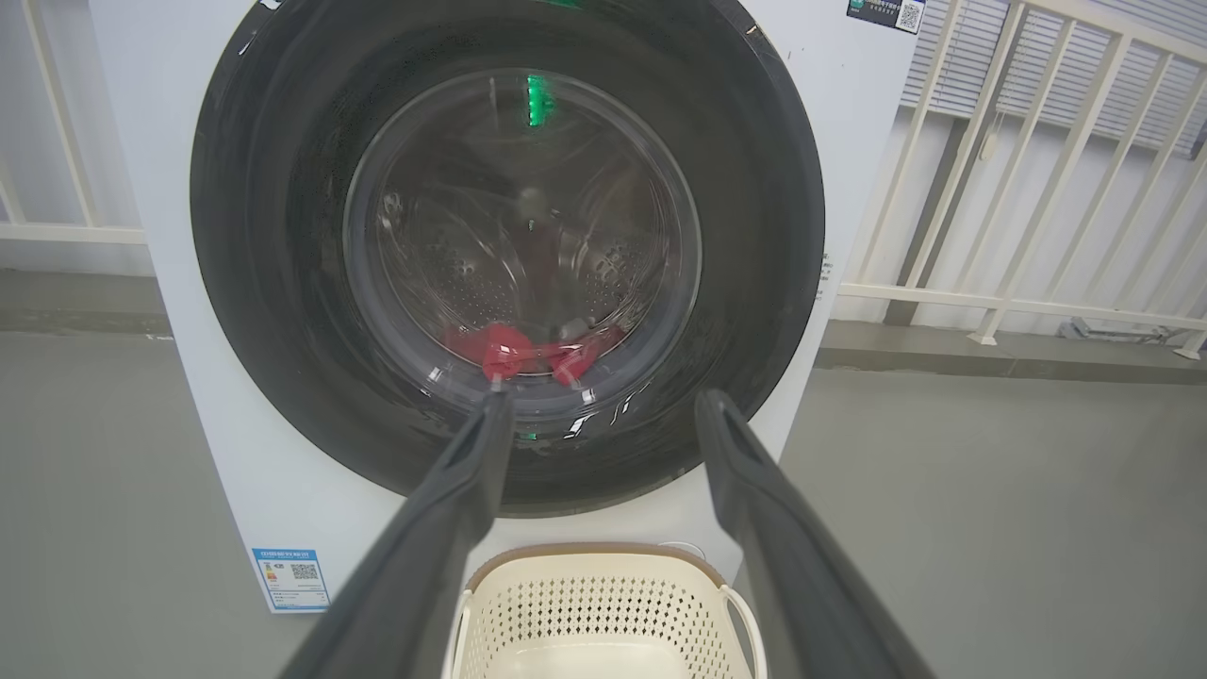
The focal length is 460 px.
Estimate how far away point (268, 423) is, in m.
0.437
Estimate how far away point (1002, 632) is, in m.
0.681
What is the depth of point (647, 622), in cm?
60.1
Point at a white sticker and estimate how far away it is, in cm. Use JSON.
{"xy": [290, 573], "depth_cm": 53.1}
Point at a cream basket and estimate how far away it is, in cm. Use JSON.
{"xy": [576, 611], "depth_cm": 59.1}
